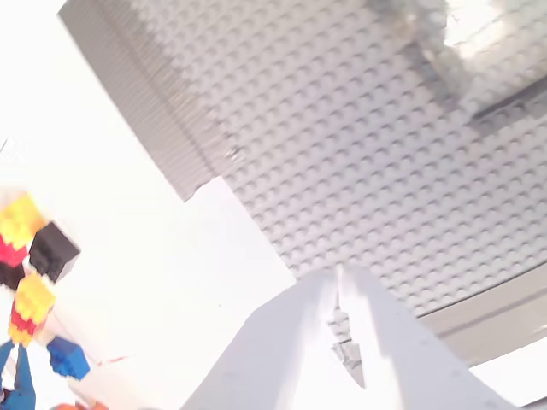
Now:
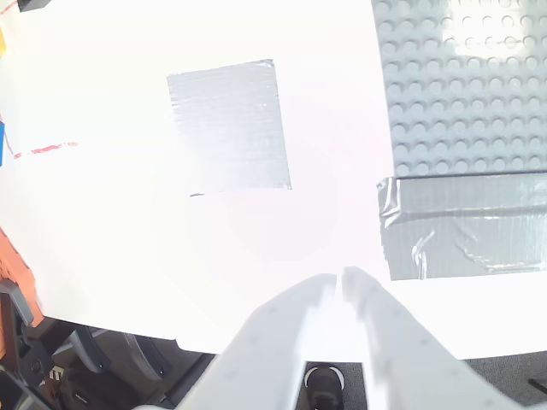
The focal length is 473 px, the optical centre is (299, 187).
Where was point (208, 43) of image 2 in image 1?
[185, 291]
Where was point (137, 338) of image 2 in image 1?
out of view
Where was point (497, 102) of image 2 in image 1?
[381, 278]
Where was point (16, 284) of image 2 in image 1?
out of view
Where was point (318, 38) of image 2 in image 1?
[247, 275]
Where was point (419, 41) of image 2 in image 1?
[309, 258]
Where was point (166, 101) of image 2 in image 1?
[179, 329]
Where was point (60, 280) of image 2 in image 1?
out of view
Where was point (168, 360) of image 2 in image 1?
out of view
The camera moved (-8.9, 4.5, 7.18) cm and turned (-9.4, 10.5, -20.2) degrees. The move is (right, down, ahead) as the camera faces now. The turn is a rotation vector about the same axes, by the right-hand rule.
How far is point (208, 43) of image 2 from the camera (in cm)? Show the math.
Same point in image 1: (185, 291)
Lens distortion: too large to triangulate
Depth ≈ 18.6 cm
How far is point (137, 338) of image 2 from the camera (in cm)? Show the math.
Same point in image 1: out of view, so can't triangulate
Depth ≈ 39.4 cm
